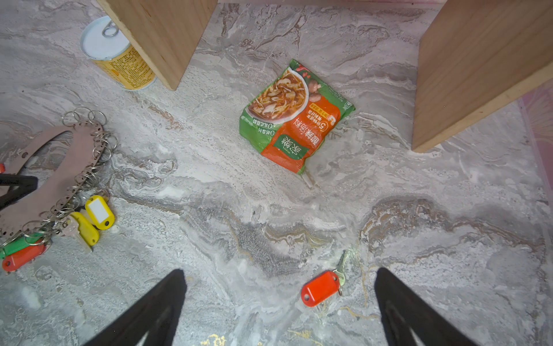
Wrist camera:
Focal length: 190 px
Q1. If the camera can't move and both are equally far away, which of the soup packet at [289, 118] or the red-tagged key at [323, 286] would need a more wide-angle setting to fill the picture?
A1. the soup packet

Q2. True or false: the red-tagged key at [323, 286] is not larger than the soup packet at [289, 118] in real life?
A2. true

